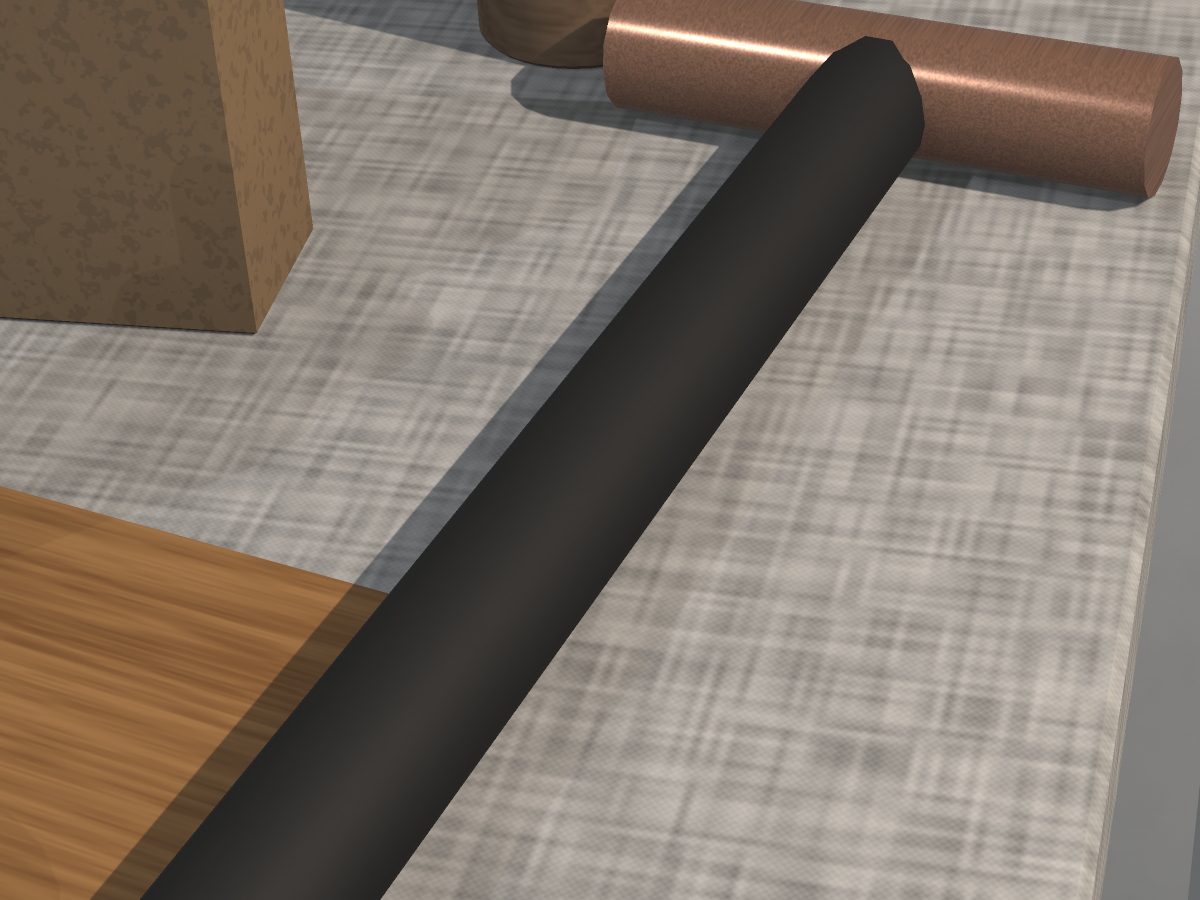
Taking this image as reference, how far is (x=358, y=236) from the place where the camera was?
511mm

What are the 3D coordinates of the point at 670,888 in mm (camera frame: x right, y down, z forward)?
(10, 60, 363)

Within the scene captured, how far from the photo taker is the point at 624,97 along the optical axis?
536mm

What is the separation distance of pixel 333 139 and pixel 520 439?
0.151 m

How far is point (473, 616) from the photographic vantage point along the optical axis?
1.232 ft

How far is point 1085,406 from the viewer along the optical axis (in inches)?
17.78

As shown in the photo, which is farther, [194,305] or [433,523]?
[194,305]

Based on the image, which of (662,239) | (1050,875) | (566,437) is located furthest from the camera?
(662,239)

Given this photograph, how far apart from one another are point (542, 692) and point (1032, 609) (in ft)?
0.250

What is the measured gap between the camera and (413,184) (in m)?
0.526

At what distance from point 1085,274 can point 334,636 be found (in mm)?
161

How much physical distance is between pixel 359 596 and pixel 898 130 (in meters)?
0.147

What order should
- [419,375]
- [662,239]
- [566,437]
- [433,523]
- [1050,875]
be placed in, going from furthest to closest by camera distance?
1. [662,239]
2. [419,375]
3. [433,523]
4. [566,437]
5. [1050,875]

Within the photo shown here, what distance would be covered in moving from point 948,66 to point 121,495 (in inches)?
6.95

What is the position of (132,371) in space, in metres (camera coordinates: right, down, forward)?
(-0.083, -0.014, 0.476)

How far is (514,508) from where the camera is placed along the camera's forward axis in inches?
15.48

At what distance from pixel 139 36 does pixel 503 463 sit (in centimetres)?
10.6

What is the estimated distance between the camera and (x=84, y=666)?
0.408 meters

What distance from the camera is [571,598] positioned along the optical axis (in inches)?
15.42

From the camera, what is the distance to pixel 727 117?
1.734 ft

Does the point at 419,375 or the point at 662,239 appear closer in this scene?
the point at 419,375

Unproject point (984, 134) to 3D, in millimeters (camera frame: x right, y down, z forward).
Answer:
(73, -60, 504)

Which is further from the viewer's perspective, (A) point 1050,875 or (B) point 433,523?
(B) point 433,523
